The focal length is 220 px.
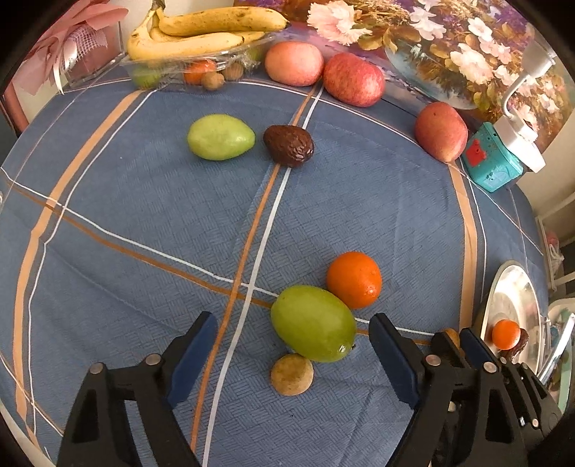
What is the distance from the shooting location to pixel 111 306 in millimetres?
112

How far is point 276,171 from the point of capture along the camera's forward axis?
6.60 inches

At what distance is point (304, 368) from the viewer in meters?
0.11

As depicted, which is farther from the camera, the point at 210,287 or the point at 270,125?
the point at 270,125

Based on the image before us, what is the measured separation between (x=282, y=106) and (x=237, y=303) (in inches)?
7.64

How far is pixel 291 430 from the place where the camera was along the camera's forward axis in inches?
4.33

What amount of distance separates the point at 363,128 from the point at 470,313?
22.4cm

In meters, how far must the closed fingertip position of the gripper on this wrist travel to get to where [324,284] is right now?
0.03

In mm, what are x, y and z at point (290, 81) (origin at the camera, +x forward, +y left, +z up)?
(205, 1, 203)

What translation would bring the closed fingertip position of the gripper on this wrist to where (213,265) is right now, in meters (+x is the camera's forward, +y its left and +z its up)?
(0.005, 0.050, 0.026)

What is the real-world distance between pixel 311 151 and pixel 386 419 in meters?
0.22

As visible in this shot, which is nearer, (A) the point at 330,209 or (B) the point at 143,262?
(B) the point at 143,262

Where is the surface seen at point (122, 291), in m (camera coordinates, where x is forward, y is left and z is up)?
(0.117, 0.115, -0.027)

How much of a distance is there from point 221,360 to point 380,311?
11.2cm

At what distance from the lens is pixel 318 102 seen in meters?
0.21

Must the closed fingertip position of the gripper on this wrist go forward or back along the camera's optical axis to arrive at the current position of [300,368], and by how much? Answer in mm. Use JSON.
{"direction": "back", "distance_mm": 20}

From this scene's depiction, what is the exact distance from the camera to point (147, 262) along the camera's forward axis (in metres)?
0.13

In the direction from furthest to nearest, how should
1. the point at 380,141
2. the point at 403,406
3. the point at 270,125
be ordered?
the point at 380,141
the point at 270,125
the point at 403,406

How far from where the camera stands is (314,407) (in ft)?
0.39

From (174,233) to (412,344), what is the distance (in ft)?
0.51

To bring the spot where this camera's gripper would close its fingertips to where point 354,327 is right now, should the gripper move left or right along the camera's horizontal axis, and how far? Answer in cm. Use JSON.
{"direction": "right", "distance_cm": 3.5}

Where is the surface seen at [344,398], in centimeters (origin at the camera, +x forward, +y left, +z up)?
(12.3, -3.6, -9.9)

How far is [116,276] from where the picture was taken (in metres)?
0.12

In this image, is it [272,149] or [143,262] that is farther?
[272,149]

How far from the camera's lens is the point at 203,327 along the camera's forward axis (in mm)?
88

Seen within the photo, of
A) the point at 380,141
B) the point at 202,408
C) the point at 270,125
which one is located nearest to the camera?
the point at 202,408
